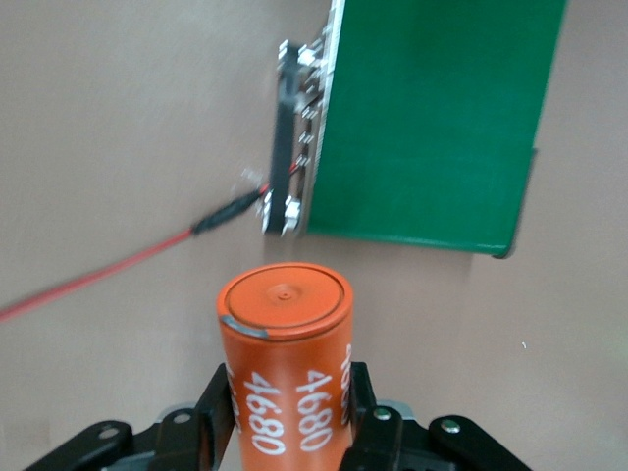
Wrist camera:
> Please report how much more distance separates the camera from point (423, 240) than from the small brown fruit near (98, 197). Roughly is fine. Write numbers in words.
Small brown fruit not found
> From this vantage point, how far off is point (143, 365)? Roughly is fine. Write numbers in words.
Thirty centimetres
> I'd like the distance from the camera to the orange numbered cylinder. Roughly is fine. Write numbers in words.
Eleven centimetres
